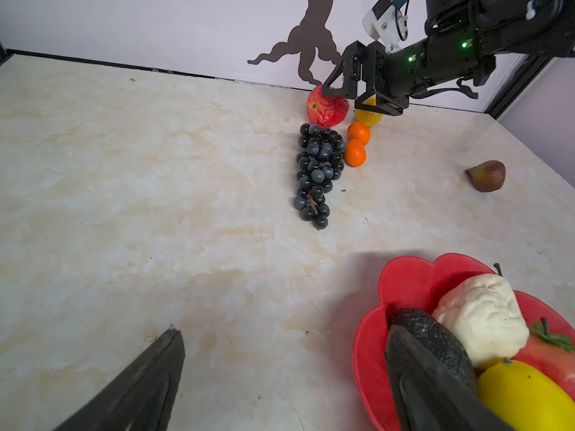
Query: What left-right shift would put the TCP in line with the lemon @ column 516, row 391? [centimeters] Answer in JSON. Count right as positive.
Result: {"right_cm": 18.0}
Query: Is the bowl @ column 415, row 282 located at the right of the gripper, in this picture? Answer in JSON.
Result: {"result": true}
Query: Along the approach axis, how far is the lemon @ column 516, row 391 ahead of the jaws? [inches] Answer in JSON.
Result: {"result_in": 1.7}
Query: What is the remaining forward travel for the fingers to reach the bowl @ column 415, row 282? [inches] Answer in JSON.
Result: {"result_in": 5.3}
